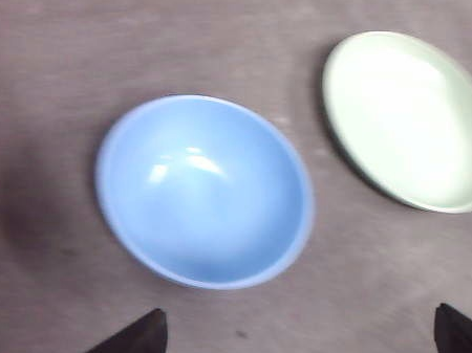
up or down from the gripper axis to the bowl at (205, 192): down
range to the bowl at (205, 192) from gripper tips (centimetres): 24.9
